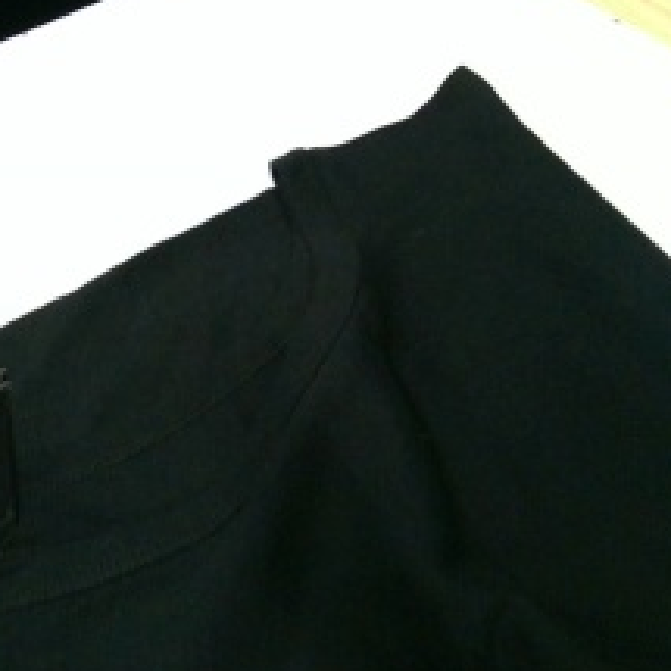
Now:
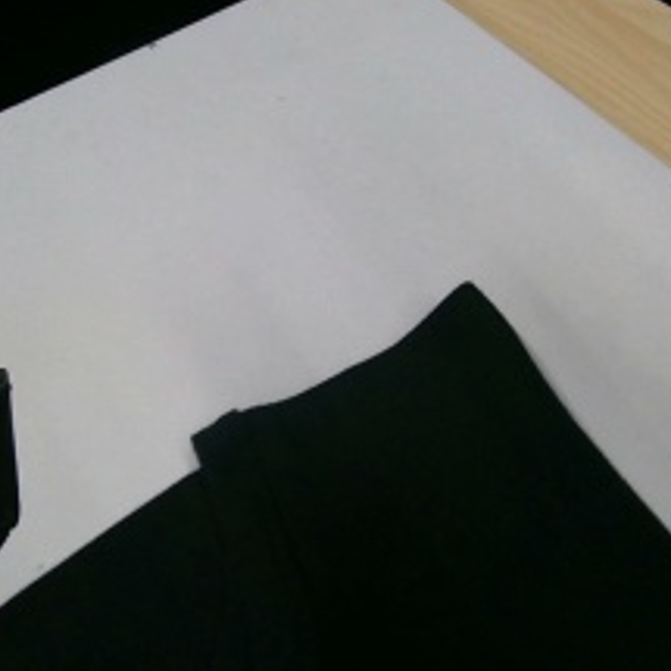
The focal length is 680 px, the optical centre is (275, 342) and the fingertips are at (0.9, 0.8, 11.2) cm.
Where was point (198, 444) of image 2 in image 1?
[275, 168]
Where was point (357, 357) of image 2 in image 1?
[389, 121]
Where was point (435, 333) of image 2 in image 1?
[443, 105]
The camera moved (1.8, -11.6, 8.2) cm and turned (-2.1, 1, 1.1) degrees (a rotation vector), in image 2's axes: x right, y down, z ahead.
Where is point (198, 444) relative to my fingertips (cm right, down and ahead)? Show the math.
Same point in image 1: (275, 168)
Lens distortion: small
Corrected for the turn = (275, 168) rotated by (2.1, -1, -1.1) degrees = (259, 141)
Disparity in y = 141 - 444 = -303 px
Pixels from centre = 141 - 342 = -201 px
Depth = (focal length * move down - pixels from centre * move ahead) / disparity = (680 * (-11.6) - (-201) * 8.2) / (-303) = (-7888 - (-1648.2)) / (-303) = -6239.8 / (-303) = 20.6 cm
Right of the camera = (x - centre x) * depth / focal length = (198 - 275) * 20.6 / 680 = -2.3 cm
Down from the camera = (y - centre y) * depth / focal length = (444 - 342) * 20.6 / 680 = 3.1 cm
Offset = (right, down, depth) - fingertips = (-2.3, 3.1, 20.6) - (0.9, 0.8, 11.2) = (-3.2, 2.3, 9.4) cm
Between the fingers? no
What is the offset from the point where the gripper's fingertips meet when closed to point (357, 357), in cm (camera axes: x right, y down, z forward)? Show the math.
Same point in image 1: (389, 121)
Lens distortion: small
Corrected for the turn = (389, 121) rotated by (2.1, -1, -1.1) degrees = (374, 92)
Disparity in y = 92 - 357 = -265 px
Pixels from centre = 92 - 342 = -250 px
Depth = (focal length * move down - pixels from centre * move ahead) / disparity = (680 * (-11.6) - (-250) * 8.2) / (-265) = (-7888 - (-2050)) / (-265) = -5838 / (-265) = 22.0 cm
Right of the camera = (x - centre x) * depth / focal length = (357 - 275) * 22.0 / 680 = 2.7 cm
Down from the camera = (y - centre y) * depth / focal length = (357 - 342) * 22.0 / 680 = 0.5 cm
Offset = (right, down, depth) - fingertips = (2.7, 0.5, 22.0) - (0.9, 0.8, 11.2) = (1.8, -0.3, 10.8) cm
Between the fingers? no
